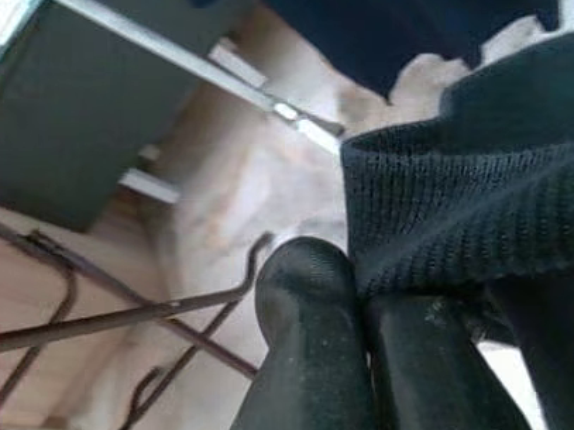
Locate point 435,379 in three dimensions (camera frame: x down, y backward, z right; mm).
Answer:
(18, -61, 16)

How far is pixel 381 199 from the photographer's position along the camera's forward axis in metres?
0.096

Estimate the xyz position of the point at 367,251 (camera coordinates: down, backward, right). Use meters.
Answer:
(0.006, -0.095, 0.014)

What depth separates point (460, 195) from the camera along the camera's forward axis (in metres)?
0.086

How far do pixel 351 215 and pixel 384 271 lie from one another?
0.065 feet

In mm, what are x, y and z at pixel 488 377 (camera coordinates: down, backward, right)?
(19, -63, 23)

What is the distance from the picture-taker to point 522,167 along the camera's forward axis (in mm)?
81

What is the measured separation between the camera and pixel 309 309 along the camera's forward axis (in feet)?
0.248

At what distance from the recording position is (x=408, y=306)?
0.071m

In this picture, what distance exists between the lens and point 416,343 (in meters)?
0.065

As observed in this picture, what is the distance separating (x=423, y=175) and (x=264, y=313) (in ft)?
0.110

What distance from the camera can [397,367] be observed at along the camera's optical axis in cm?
6.4

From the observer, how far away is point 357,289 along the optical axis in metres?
0.081

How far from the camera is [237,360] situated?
2.838ft
